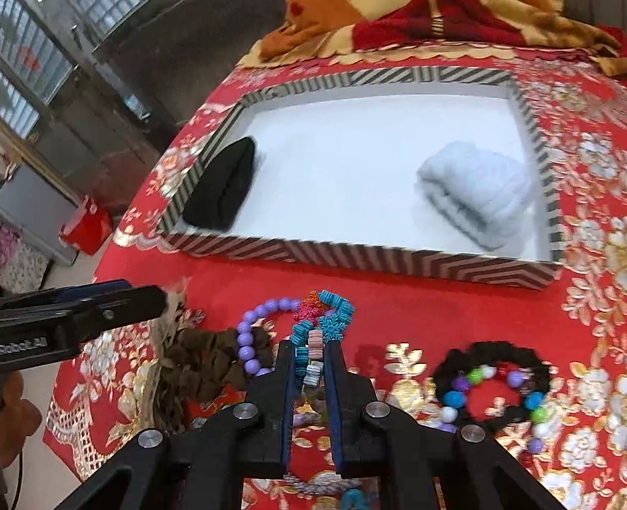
Report the depth value at the surface at (466, 342).
1: 0.165 m
2: 0.563 m
3: 0.305 m
1
Report the depth value at the surface at (155, 270).
1: 0.653 m
2: 0.301 m
2
Report the depth value at the surface at (217, 138).
1: 0.226 m
2: 0.153 m
3: 0.335 m
3
Report the depth value at the surface at (236, 341).
1: 0.045 m
2: 0.094 m
3: 0.022 m
4: 0.196 m
4
Report the depth value at the surface at (340, 410).
1: 0.045 m
2: 0.074 m
2
Report the depth value at the surface at (339, 197).
1: 0.119 m
2: 0.256 m
3: 0.550 m
2
What's the depth of the surface at (318, 493) in this frame?
1: 0.144 m
2: 0.410 m
3: 0.243 m
1
